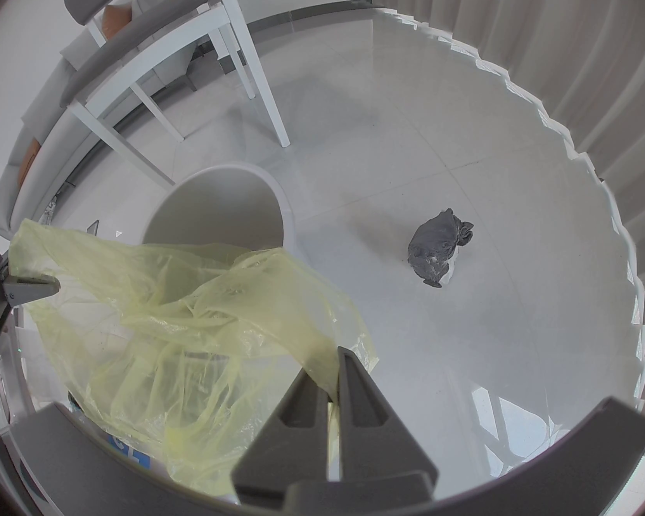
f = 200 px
- distance from camera to point (184,199)? Use a full sentence.
- Point (184,199) sits 25.2 centimetres from the camera.
- distance from camera to point (472,148)? Use a full sentence.
- Point (472,148) lies at roughly 44.6 centimetres from the camera.
- Tell me the distance from the camera to point (441,208). Use a full sentence.
- The estimated depth of point (441,208) from the camera is 41.8 centimetres.
- is the camera less than 30 centimetres away from point (339,126)
- No.
- From point (441,208), how far is point (488,308)? Use a full sentence.
- Point (488,308) lies at a distance from point (441,208) of about 24.8 centimetres.
- Point (184,199) from point (339,126), distance? Use a full sentence.
- The 3D distance between point (184,199) and point (339,126) comes to 48.2 centimetres.
- Taking point (219,129) as the reference, how far behind it is point (179,115) in depth? Use a full sentence.
- In this image, point (179,115) is behind point (219,129) by roughly 10.4 centimetres.
